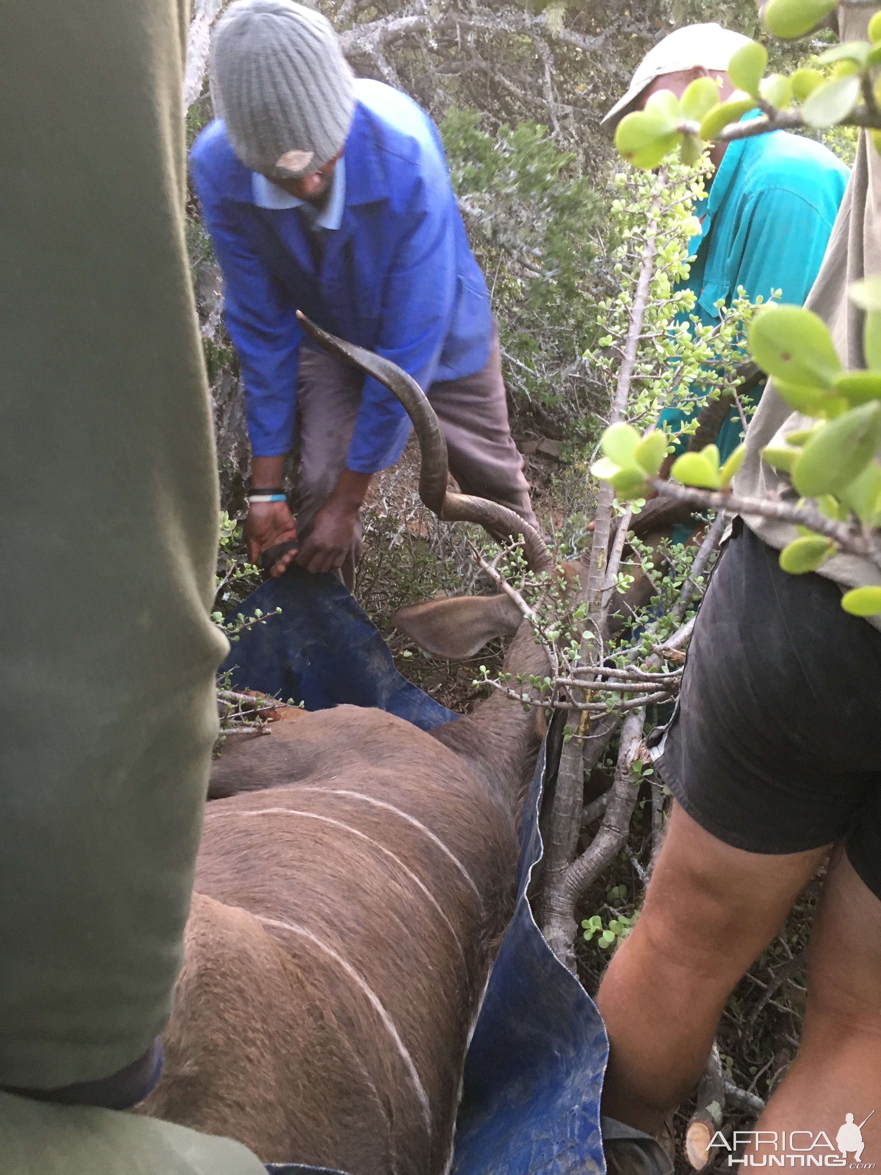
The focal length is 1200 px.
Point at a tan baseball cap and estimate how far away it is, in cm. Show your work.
Position in the image: (678, 59)
Opposite edges: (602, 122), (729, 29)
Span in pixels = sqrt((729 - 602)^2 + (122 - 29)^2) = 157 px
Real span ≈ 26.1 cm
Depth = focal length * real span / span in pixels = 1200 * 26.1 / 157 = 199.5 cm
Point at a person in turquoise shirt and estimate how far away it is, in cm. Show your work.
Position in the image: (745, 201)
Opposite edges: (713, 25), (738, 444)
Span in pixels = sqrt((738 - 713)^2 + (444 - 25)^2) = 420 px
Real span ≈ 70.0 cm
Depth = focal length * real span / span in pixels = 1200 * 70.0 / 420 = 200.0 cm
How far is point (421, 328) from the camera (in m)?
2.198
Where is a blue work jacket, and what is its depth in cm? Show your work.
Position in the image: (356, 274)
Opposite edges: (349, 468), (359, 80)
Span in pixels = sqrt((359 - 349)^2 + (468 - 80)^2) = 388 px
Real span ≈ 69.7 cm
Depth = focal length * real span / span in pixels = 1200 * 69.7 / 388 = 215.6 cm
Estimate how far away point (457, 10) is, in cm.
250.8
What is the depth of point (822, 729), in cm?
121.7
